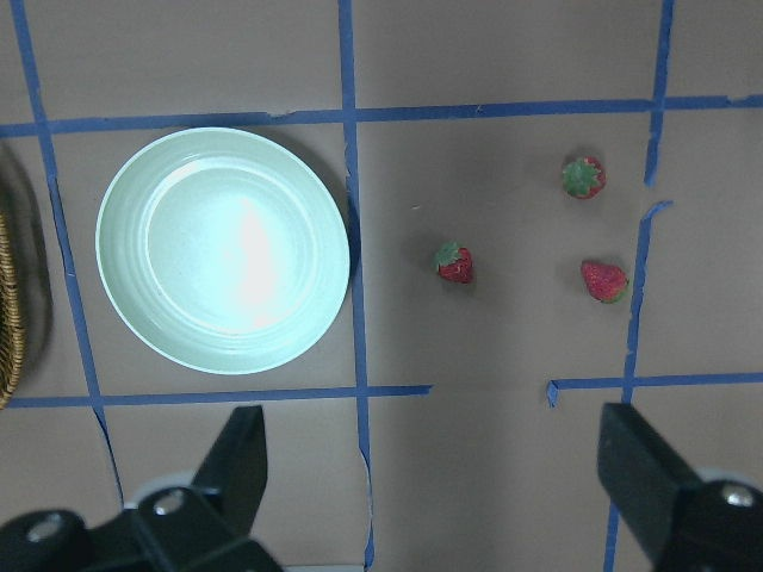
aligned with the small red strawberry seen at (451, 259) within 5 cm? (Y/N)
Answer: Y
